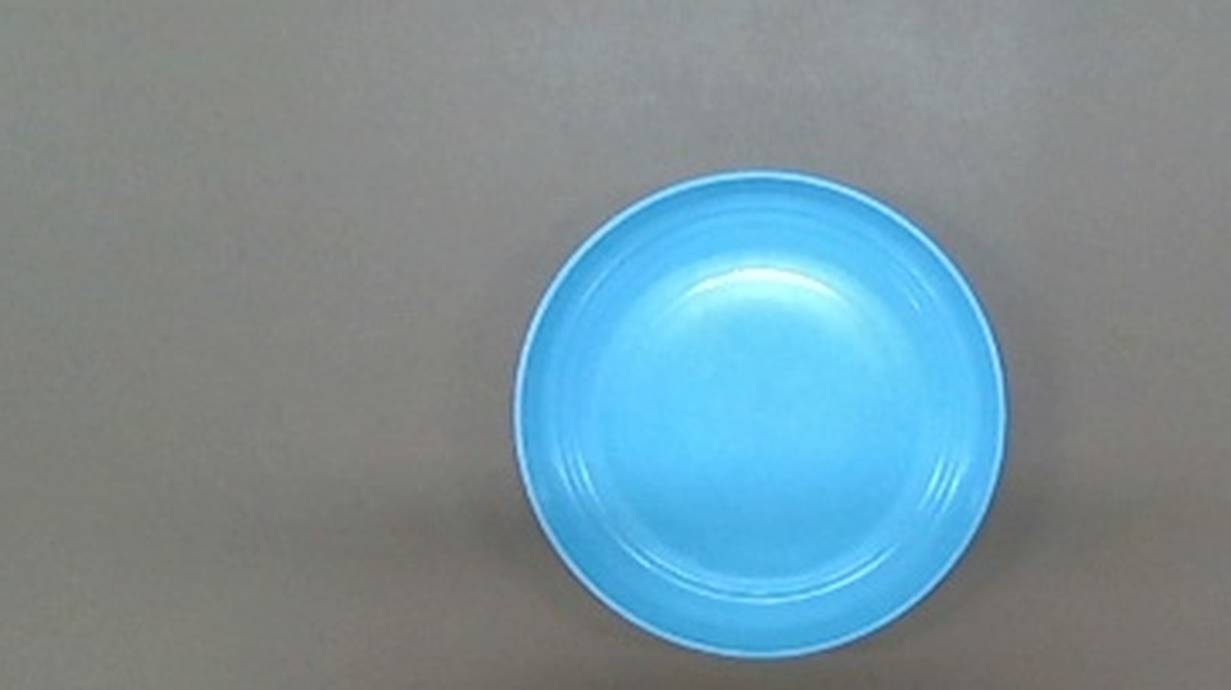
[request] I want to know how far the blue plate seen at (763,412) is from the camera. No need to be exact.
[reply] Approx. 55 cm.
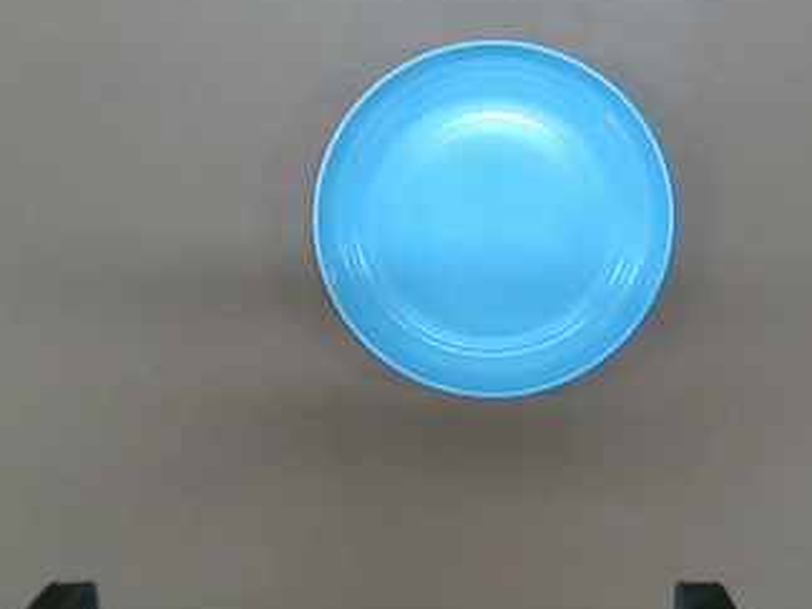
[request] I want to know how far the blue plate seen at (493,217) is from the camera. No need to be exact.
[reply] Approx. 55 cm.
